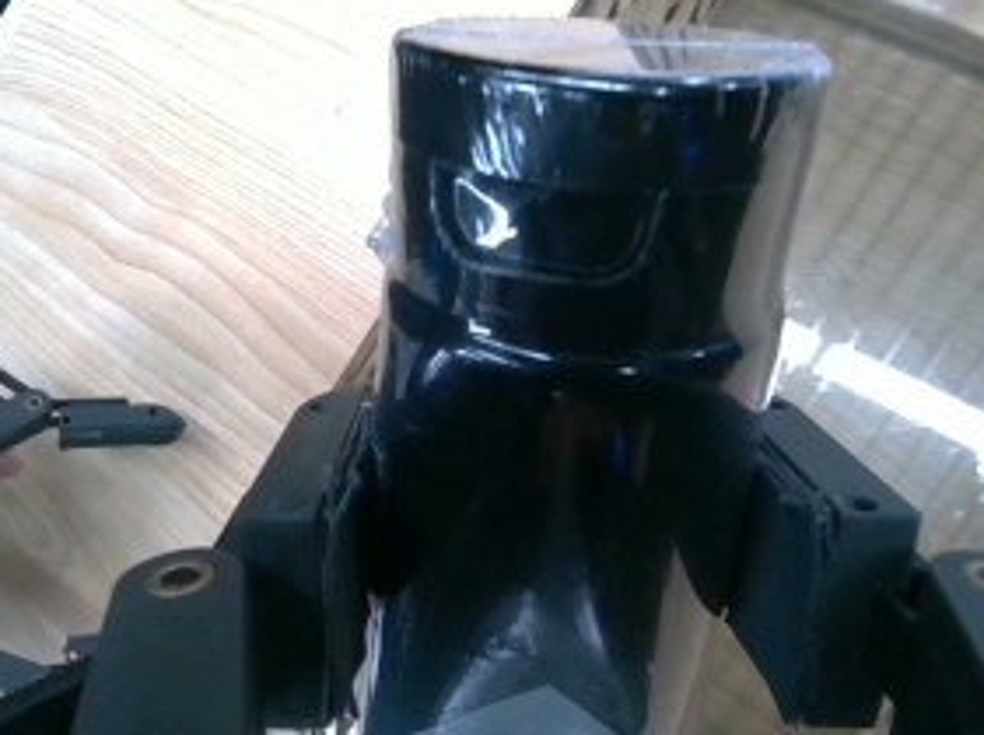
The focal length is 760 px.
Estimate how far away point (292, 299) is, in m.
0.28
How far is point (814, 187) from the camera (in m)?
0.23
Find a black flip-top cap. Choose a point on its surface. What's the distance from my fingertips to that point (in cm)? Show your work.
Where the fingertips would meet: pixel (534, 456), depth ~ 11.2 cm
Black flip-top cap: pixel (555, 103), depth ~ 6.0 cm
Ahead = object depth - fingertip depth = 6.0 - 11.2 = -5.2 cm
Right of the fingertips ~ -0.3 cm
Down from the fingertips ~ -3.2 cm
Straight-line distance = sqrt(ahead**2 + right**2 + down**2) = sqrt((-5.2)**2 + (-0.3)**2 + (-3.2)**2) = 6.1 cm
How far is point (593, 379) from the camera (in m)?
0.07
